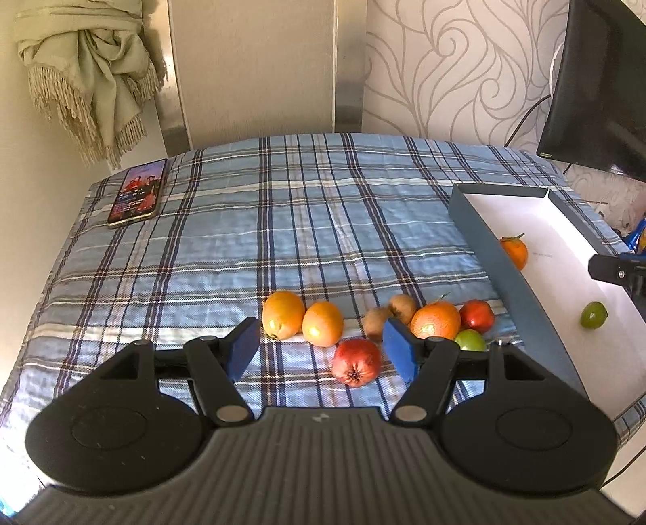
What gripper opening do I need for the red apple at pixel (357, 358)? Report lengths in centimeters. About 3.1cm, judging by the image.
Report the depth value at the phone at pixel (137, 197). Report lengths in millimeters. Close to 360mm.
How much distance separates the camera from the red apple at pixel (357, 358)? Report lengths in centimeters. Maybe 18.2cm.
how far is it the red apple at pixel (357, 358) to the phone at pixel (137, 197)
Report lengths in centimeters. I'd say 36.1cm.
